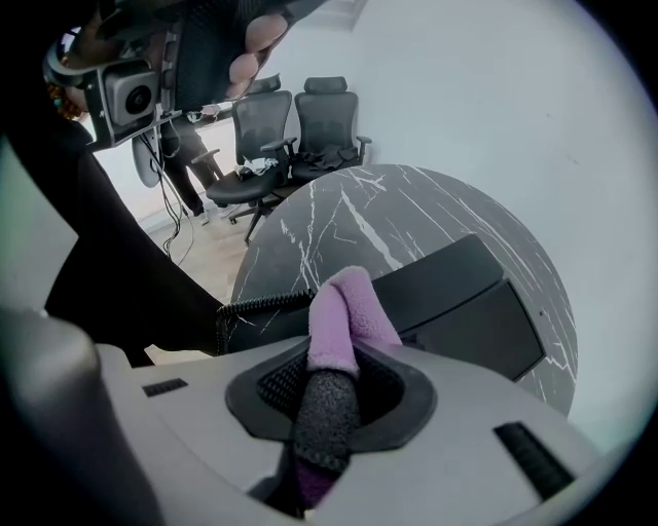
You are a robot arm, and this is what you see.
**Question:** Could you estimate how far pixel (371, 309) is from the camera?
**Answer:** Maybe 10.4 centimetres.

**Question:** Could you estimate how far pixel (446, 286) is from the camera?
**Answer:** Maybe 10.1 centimetres.

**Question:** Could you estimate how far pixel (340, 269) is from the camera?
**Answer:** Maybe 20.6 centimetres.

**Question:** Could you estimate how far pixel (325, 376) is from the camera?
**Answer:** Maybe 7.3 centimetres.

